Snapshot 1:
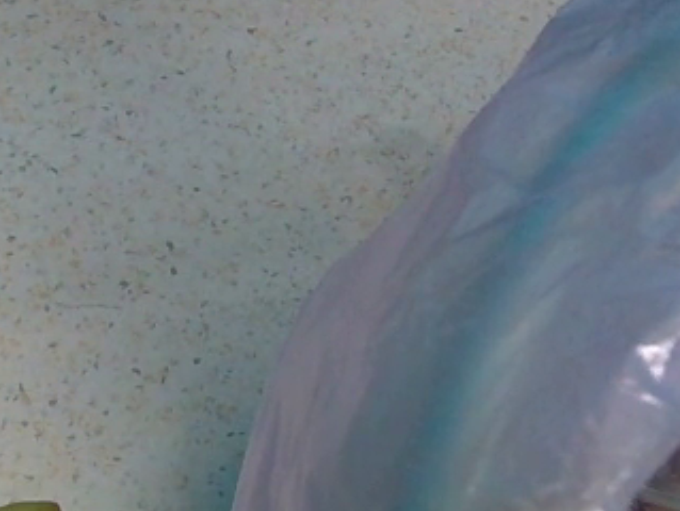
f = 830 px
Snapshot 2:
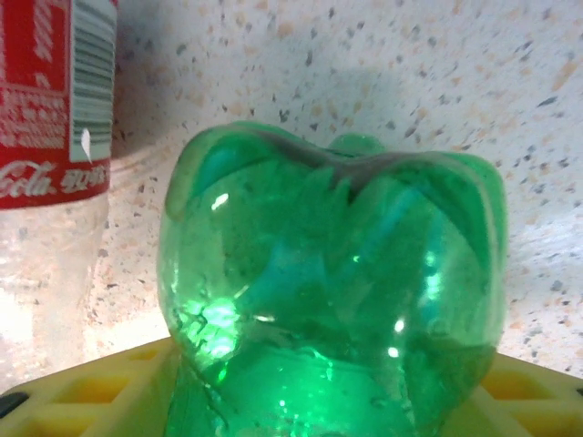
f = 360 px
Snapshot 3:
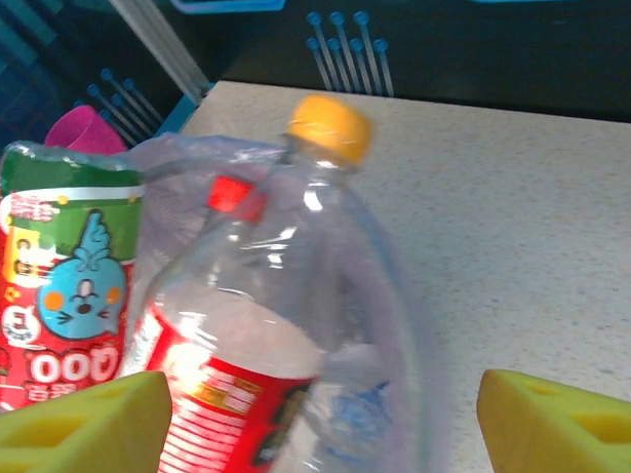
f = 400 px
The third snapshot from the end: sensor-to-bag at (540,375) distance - 6.6 cm
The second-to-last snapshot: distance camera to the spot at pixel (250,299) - 6.4 cm
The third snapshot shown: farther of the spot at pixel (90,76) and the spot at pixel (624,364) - The spot at pixel (90,76)
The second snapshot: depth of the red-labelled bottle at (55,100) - 7.0 cm
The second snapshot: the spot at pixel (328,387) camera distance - 6.2 cm
